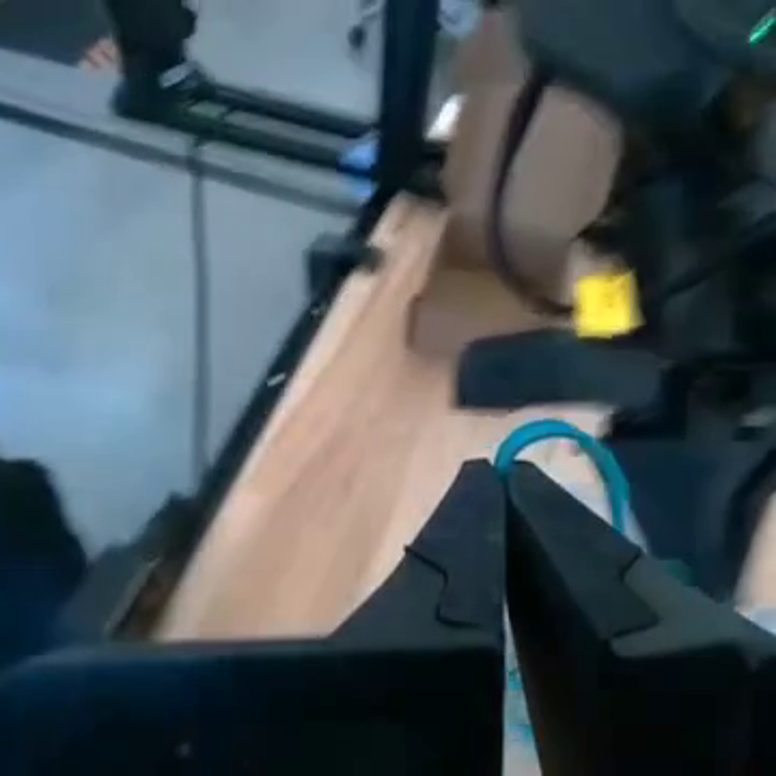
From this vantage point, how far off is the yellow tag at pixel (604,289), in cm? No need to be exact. roughly 19 centimeters
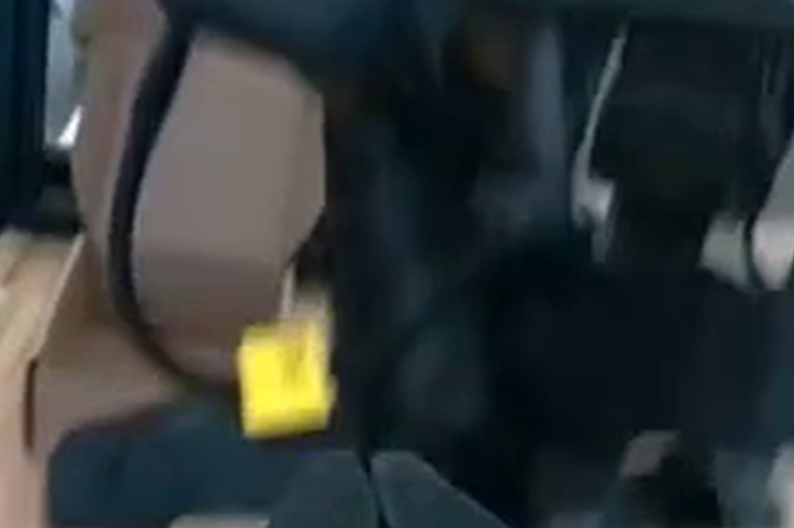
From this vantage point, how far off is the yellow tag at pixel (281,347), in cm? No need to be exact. roughly 19 centimeters
